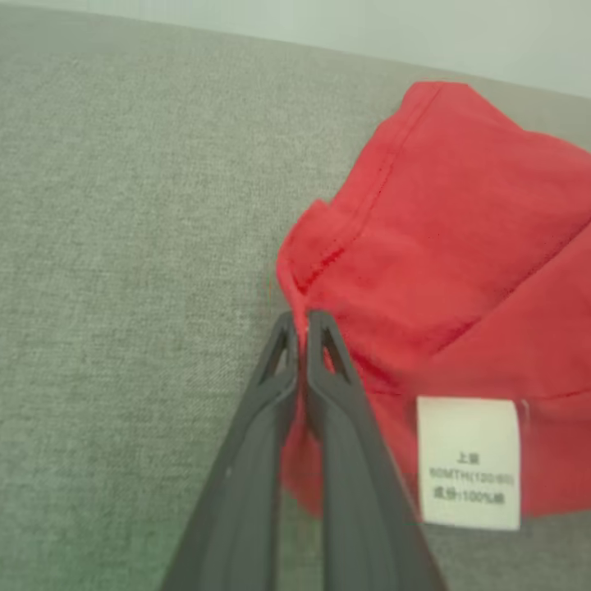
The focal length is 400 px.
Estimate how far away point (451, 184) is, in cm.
18.6
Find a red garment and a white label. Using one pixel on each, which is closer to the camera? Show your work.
Red garment: pixel (561, 281), depth ≈ 14.1 cm
White label: pixel (478, 417), depth ≈ 11.6 cm
Compare the depths: 11.6 < 14.1
Closer: white label
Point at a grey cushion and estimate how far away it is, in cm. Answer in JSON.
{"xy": [29, 302], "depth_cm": 12.8}
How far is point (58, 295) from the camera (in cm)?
13.1
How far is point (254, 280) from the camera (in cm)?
14.6
